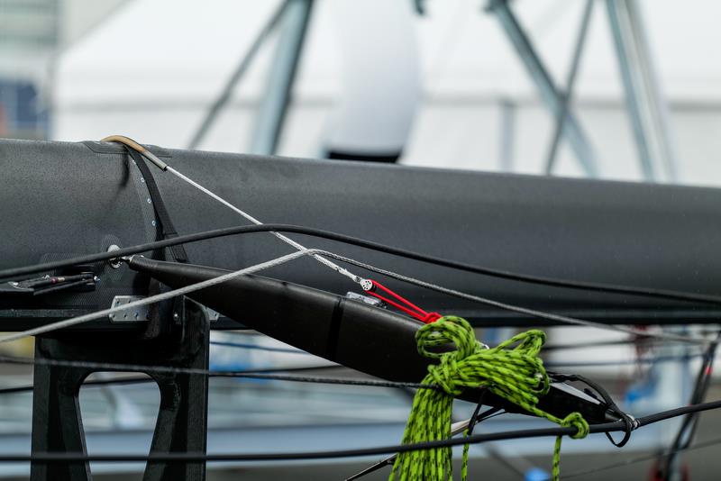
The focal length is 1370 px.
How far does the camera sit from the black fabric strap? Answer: 1.72 m
